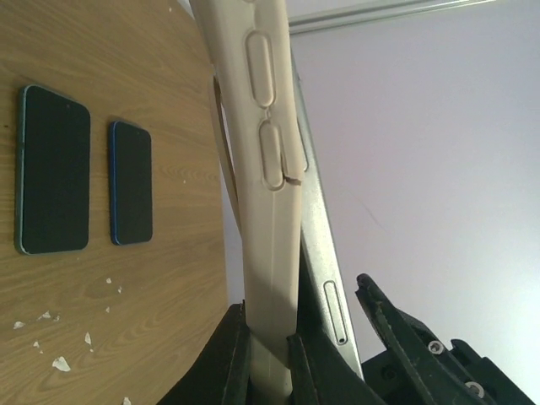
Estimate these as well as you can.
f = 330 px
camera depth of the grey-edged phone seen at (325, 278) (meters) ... 0.080
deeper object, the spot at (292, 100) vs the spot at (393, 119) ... spot at (393, 119)
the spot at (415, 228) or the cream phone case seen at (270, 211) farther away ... spot at (415, 228)
